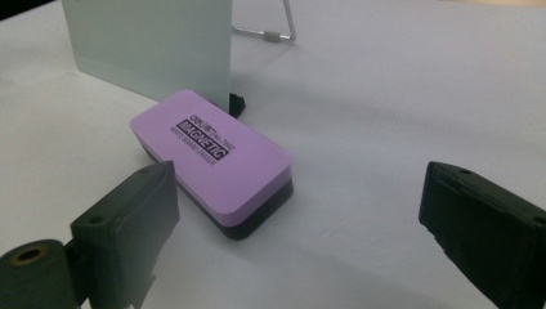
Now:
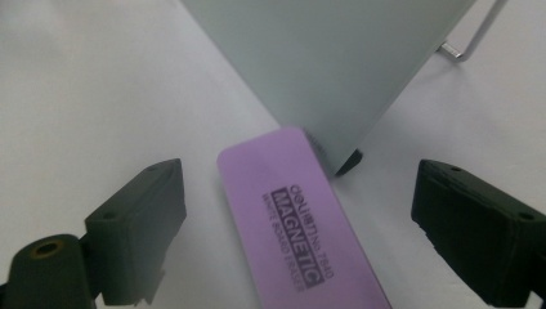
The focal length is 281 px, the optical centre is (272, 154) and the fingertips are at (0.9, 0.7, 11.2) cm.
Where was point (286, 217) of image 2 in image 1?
[191, 132]
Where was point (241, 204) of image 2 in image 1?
[155, 139]
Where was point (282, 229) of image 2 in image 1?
[190, 139]
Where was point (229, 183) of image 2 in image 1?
[143, 131]
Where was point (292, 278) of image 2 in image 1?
[205, 160]
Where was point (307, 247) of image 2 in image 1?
[211, 141]
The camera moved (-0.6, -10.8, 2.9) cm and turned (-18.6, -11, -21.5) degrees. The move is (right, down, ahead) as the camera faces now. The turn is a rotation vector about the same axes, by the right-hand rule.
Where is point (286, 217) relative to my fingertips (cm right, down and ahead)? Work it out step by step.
Match in image 1: (191, 132)
Lens distortion: small
With the camera's turn undone = (191, 132) rotated by (18.6, 11, 21.5) degrees = (273, 18)
Shift in y = 18 - 217 = -199 px
Pixels from centre = 18 - 154 = -136 px
Depth = (focal length · move down - pixels from centre · move ahead) / shift = (281 · (-10.8) - (-136) · 2.9) / (-199) = (-3034.8 - (-394.4)) / (-199) = -2640.4 / (-199) = 13.3 cm
Right of the camera = (x - centre x) · depth / focal length = (286 - 272) · 13.3 / 281 = 0.7 cm
Down from the camera = (y - centre y) · depth / focal length = (217 - 154) · 13.3 / 281 = 3.0 cm
Offset = (right, down, depth) - fingertips = (0.7, 3.0, 13.3) - (0.9, 0.7, 11.2) = (-0.2, 2.3, 2.1) cm
Would the fingertips close on that exact spot? no
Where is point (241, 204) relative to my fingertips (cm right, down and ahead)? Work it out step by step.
Match in image 1: (155, 139)
Lens distortion: small
With the camera's turn undone = (155, 139) rotated by (18.6, 11, 21.5) degrees = (237, 13)
Shift in y = 13 - 204 = -191 px
Pixels from centre = 13 - 154 = -141 px
Depth = (focal length · move down - pixels from centre · move ahead) / shift = (281 · (-10.8) - (-141) · 2.9) / (-191) = (-3034.8 - (-408.9)) / (-191) = -2625.9 / (-191) = 13.7 cm
Right of the camera = (x - centre x) · depth / focal length = (241 - 272) · 13.7 / 281 = -1.5 cm
Down from the camera = (y - centre y) · depth / focal length = (204 - 154) · 13.7 / 281 = 2.4 cm
Offset = (right, down, depth) - fingertips = (-1.5, 2.4, 13.7) - (0.9, 0.7, 11.2) = (-2.4, 1.7, 2.5) cm
Would the fingertips close on that exact spot? no
